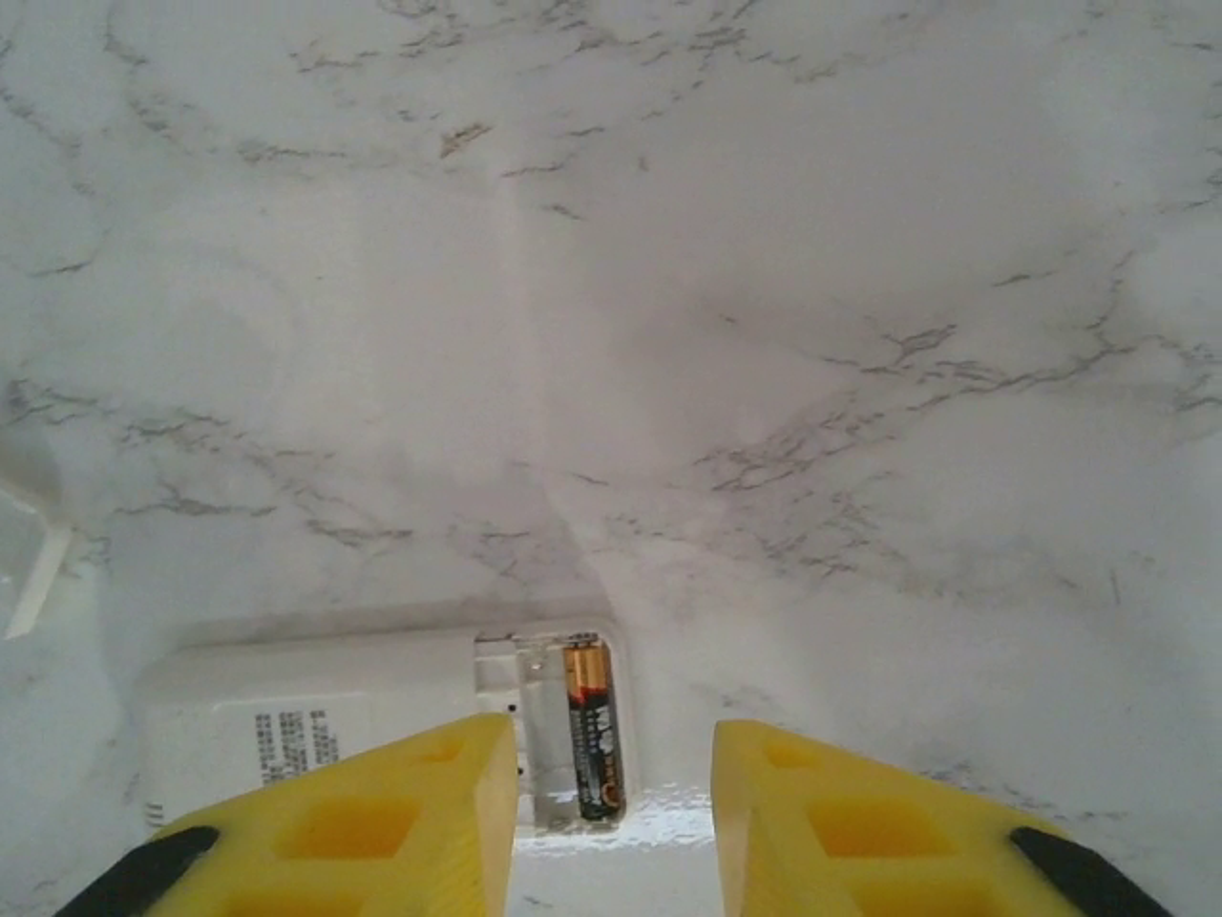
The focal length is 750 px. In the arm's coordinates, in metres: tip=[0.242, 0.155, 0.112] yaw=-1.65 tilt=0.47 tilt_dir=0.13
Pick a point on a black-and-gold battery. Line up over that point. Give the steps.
Black-and-gold battery: at (587, 660)
Spot straight below the gripper: (658, 615)
Gap right in the picture ≈ -0.016 m
Gap up in the picture ≈ -0.009 m
Picture right, in the arm's axes = (cos(yaw), sin(yaw)) = (cos(-1.65), sin(-1.65)) = (-0.079, -0.997)
Picture up, in the arm's axes = (-sin(yaw), cos(yaw)) = (0.997, -0.079)
Move = gap right × picture right + gap up × picture up = -0.016 × (-0.079, -0.997) + (-0.009) × (0.997, -0.079) = (-0.008, 0.017) m
Target = tip + move = (0.242, 0.155) + (-0.008, 0.017) = (0.234, 0.172) m
Distance to move = √((-0.008)² + 0.017²) = 0.019 m
Lined up to begin with (within 0.02 m)? 0.019 < 0.02, so yes
